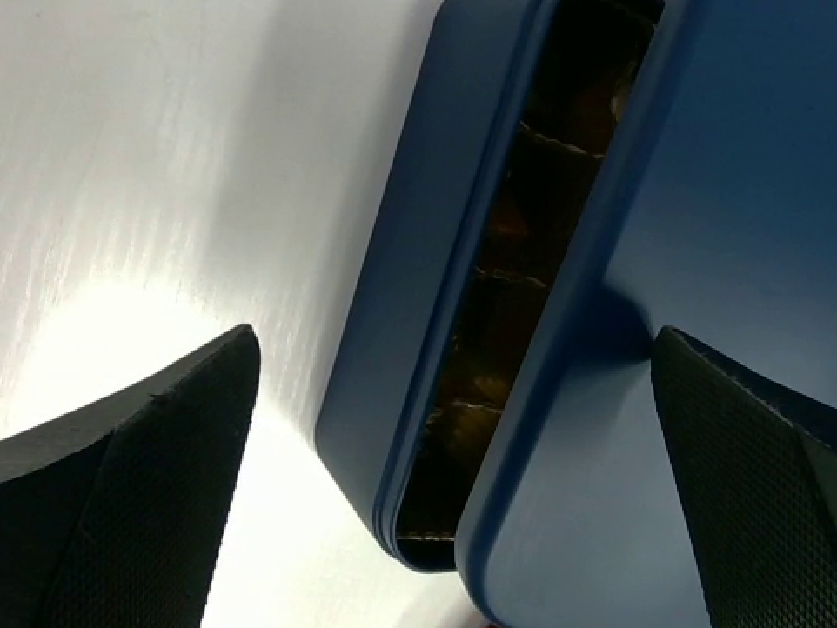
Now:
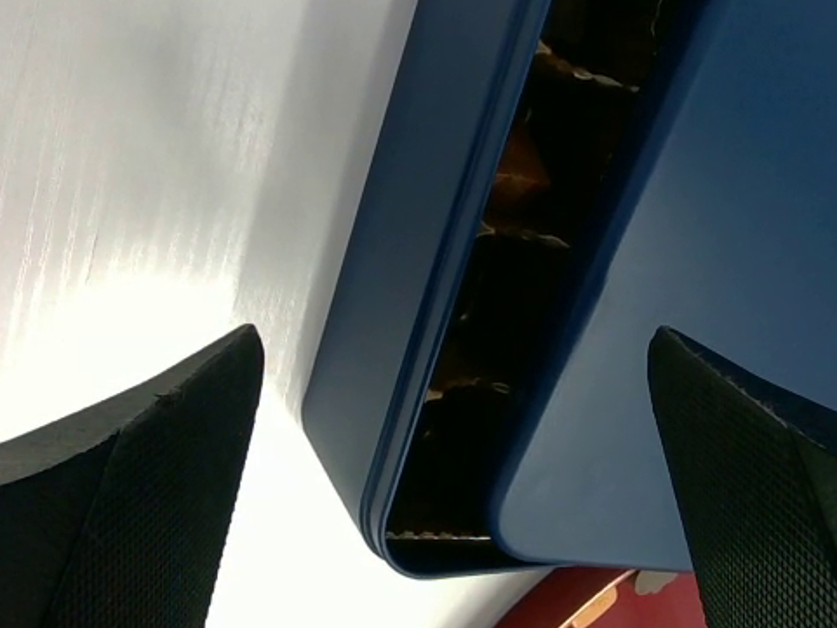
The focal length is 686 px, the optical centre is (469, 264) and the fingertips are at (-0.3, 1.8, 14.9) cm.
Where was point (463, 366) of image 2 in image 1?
[462, 390]
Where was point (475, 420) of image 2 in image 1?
[474, 435]
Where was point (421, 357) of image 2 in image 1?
[427, 379]
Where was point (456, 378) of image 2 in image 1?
[456, 399]
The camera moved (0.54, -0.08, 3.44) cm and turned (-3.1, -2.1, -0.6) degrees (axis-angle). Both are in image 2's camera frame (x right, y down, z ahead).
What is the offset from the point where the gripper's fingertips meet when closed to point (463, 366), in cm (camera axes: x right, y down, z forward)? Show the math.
Match in image 1: (462, 390)
Lens distortion: too large to triangulate
Depth by eye ~ 17.7 cm
Right of the camera = (x - centre x) * depth / focal length = (463 - 469) * 17.7 / 686 = -0.2 cm
Down from the camera = (y - centre y) * depth / focal length = (366 - 264) * 17.7 / 686 = 2.6 cm
Offset = (right, down, depth) - fingertips = (-0.2, 2.6, 17.7) - (-0.3, 1.8, 14.9) = (0.1, 0.8, 2.8) cm
Would the fingertips close on that exact spot? no
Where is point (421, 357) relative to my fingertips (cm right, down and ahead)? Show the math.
Match in image 1: (427, 379)
Lens distortion: small
With the camera's turn undone = (427, 379) rotated by (3.1, 2.1, 0.6) degrees = (451, 341)
Shift in x = 451 - 421 = 30 px
Pixels from centre = 451 - 469 = -18 px
Depth = (focal length * move right - pixels from centre * move ahead) / shift = (686 * 0.54 - (-18) * 3.44) / 30 = (370.44 - (-61.92)) / 30 = 432.36 / 30 = 14.4 cm
Right of the camera = (x - centre x) * depth / focal length = (421 - 469) * 14.4 / 686 = -1.0 cm
Down from the camera = (y - centre y) * depth / focal length = (357 - 264) * 14.4 / 686 = 2.0 cm
Offset = (right, down, depth) - fingertips = (-1.0, 2.0, 14.4) - (-0.3, 1.8, 14.9) = (-0.7, 0.2, -0.5) cm
Would the fingertips close on that exact spot? yes
